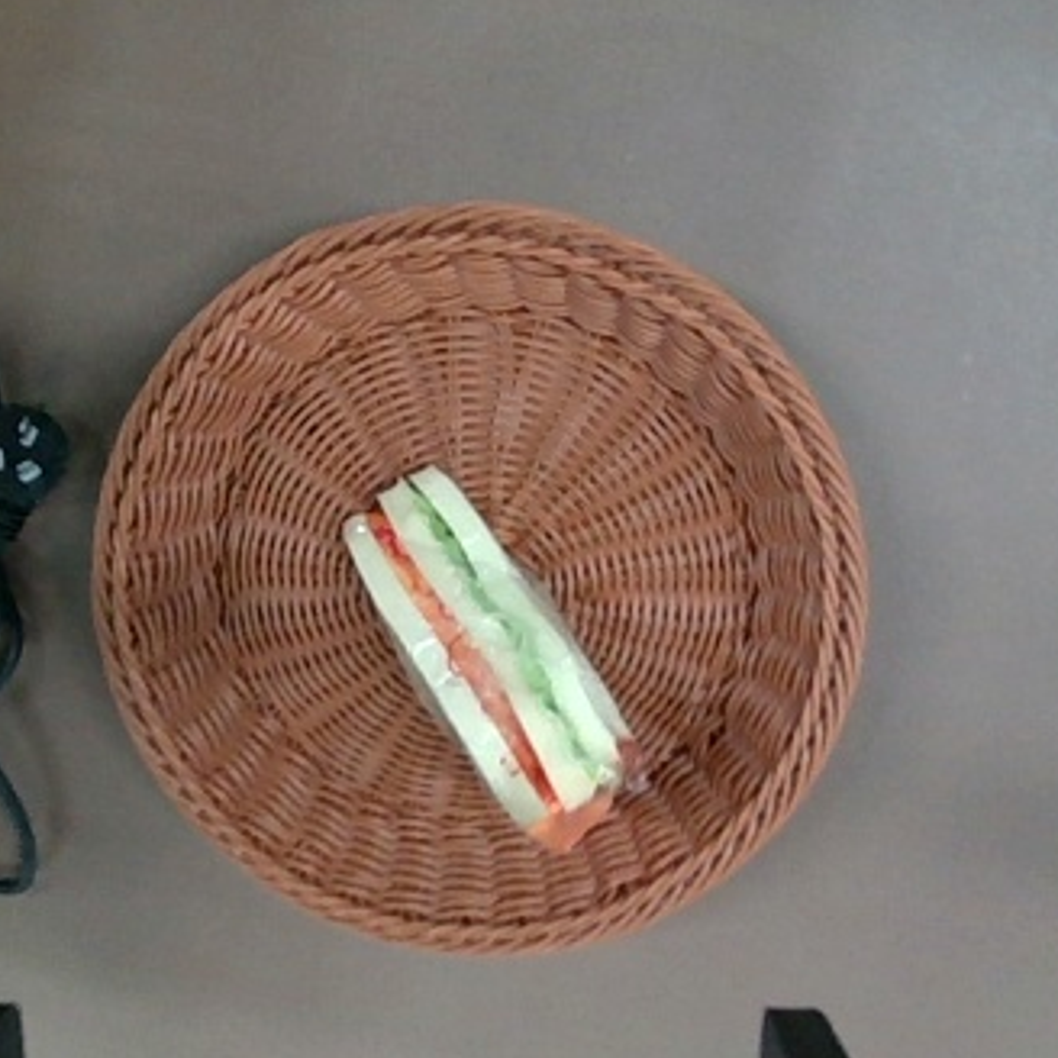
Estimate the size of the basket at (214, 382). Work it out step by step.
Physical size ≈ 29.1 cm
Edge pixels: (91, 578), (866, 578)
Size in the image = 866 − 91 = 775 px
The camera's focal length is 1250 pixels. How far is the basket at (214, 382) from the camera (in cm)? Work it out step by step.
Depth = focal length × physical size ÷ size in the image = 1250 × 29.1 ÷ 775 = 46.9 cm
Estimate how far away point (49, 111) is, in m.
0.484
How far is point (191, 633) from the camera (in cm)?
51.5
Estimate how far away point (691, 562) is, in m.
0.499
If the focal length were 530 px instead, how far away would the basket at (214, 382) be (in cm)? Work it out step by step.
Depth = focal length × physical size ÷ size in the image = 530 × 29.1 ÷ 775 = 19.9 cm
